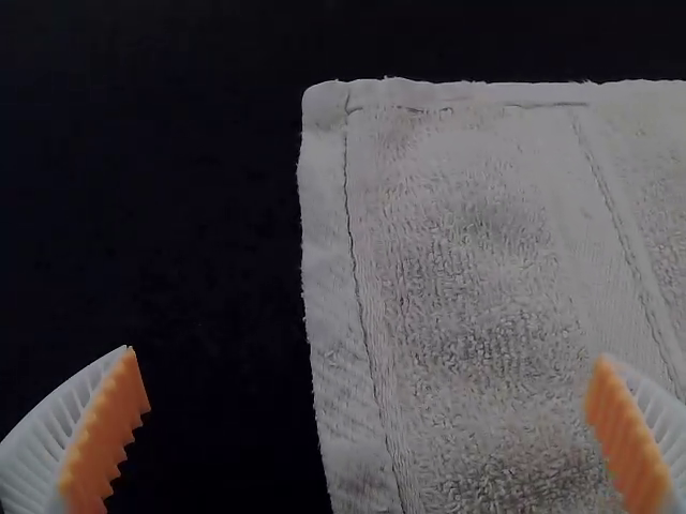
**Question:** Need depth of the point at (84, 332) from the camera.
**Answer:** 14.0 cm

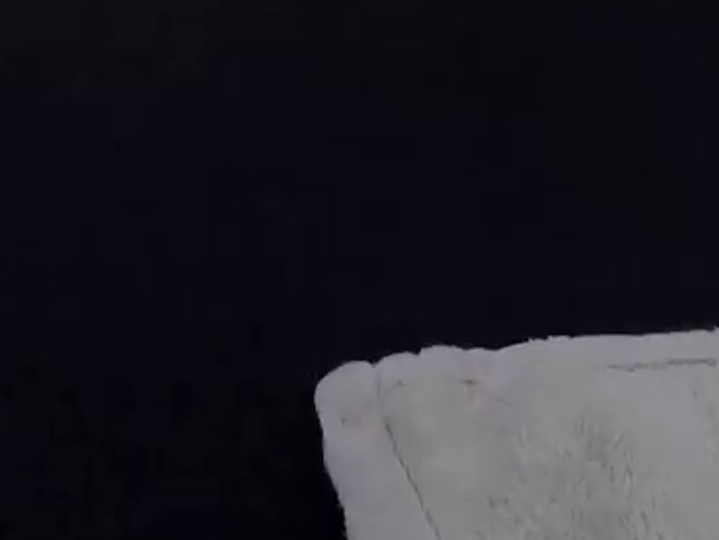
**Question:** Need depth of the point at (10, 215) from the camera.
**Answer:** 25.6 cm

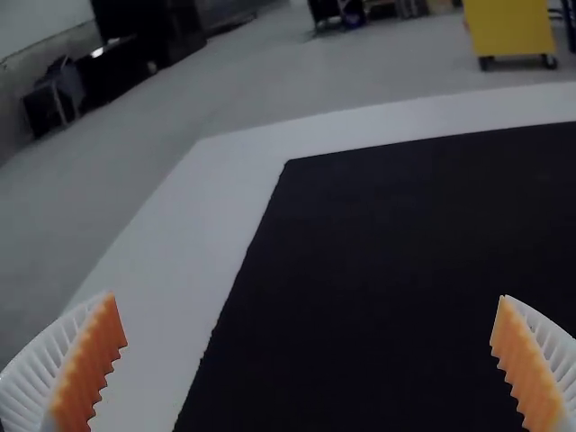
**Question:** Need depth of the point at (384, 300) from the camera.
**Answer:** 41.7 cm

